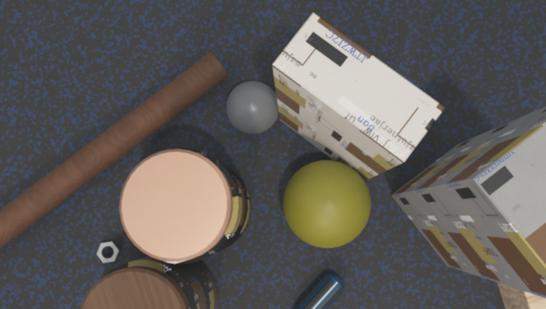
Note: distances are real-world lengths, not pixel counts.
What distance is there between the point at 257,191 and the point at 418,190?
0.475ft

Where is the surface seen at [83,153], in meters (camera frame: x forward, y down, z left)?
(0.420, -0.001, 0.153)

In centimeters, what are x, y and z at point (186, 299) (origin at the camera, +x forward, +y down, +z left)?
(32.9, 9.2, 5.5)

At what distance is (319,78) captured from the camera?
0.277 m

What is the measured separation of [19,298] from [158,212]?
0.207 meters

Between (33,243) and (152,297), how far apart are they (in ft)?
0.571

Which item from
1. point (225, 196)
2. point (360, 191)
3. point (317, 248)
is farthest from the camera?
point (317, 248)

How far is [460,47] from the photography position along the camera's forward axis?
443 mm

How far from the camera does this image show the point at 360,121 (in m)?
0.273

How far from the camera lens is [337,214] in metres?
0.366

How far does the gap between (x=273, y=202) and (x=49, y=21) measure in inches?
10.01

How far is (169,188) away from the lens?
0.311 m

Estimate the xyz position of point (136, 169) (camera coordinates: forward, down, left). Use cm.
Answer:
(31.3, 0.9, 8.2)

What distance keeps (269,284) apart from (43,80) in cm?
26.2

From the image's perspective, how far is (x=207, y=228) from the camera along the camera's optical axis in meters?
0.308

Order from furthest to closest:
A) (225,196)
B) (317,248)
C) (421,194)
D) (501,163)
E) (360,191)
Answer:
(317,248) → (360,191) → (421,194) → (225,196) → (501,163)

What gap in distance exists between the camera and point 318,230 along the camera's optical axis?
37.1 cm

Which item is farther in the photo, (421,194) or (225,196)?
(421,194)

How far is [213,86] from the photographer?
0.433 metres

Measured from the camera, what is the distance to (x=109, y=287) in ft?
1.054

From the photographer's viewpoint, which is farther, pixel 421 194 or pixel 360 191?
pixel 360 191

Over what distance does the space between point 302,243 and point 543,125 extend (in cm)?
23.3

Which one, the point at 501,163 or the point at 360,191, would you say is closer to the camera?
the point at 501,163
